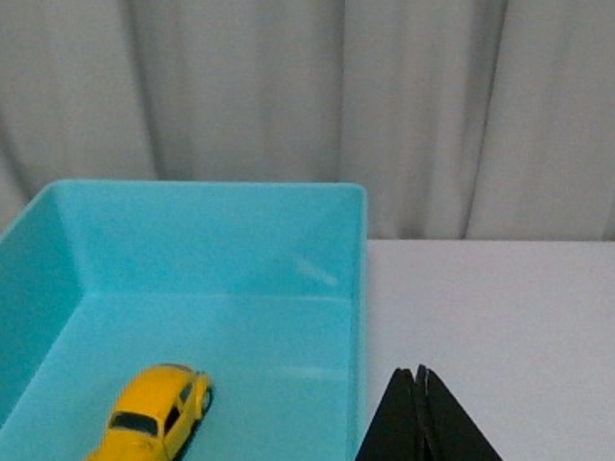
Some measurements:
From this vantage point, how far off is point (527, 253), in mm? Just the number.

613

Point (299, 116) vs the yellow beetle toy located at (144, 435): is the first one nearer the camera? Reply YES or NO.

NO.

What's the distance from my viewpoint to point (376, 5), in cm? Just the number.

50

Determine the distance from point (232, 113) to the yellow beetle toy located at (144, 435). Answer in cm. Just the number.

28

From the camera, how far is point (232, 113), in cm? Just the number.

56

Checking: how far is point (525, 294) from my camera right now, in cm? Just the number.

56

